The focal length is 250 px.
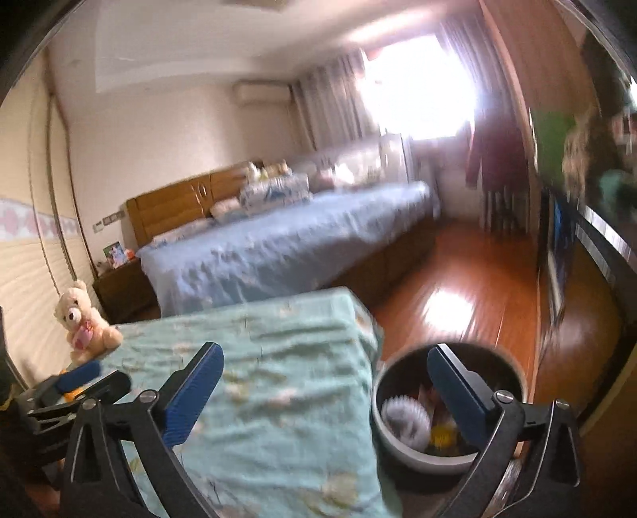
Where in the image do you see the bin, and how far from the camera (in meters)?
(402, 448), 0.195 meters

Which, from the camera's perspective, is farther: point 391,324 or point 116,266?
point 116,266

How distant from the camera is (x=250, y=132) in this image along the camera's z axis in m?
2.697

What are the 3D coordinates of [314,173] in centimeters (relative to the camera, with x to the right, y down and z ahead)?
(-8.7, -101.8, 236.7)

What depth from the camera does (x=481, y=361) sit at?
11.57 inches

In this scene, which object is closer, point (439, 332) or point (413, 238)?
point (439, 332)

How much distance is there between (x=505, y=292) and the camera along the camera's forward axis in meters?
1.078

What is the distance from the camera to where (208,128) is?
2.291 m

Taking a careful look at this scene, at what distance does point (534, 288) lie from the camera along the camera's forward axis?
1.014 m

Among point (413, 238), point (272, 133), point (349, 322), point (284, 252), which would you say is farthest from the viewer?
point (272, 133)

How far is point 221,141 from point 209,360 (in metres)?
3.089

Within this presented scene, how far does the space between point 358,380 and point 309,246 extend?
631 mm

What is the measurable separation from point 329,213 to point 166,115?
2.484 metres

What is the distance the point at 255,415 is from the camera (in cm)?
25.7

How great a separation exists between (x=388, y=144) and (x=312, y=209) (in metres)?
1.010

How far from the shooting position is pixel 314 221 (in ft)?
3.187

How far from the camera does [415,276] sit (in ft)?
4.836

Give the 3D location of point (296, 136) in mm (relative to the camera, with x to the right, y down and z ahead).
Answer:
(-385, -1997, 3170)
